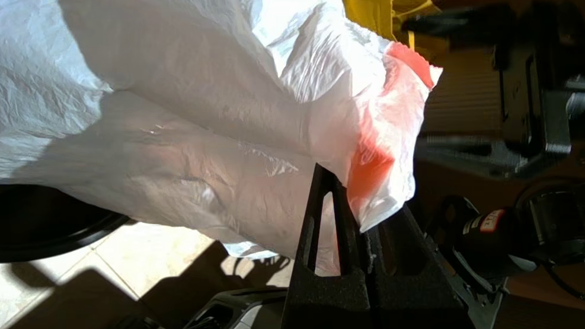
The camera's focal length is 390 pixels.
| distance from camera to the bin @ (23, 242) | 35.6 centimeters |
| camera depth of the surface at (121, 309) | 66.5 centimeters |
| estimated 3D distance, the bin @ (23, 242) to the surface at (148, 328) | 31.8 centimeters |
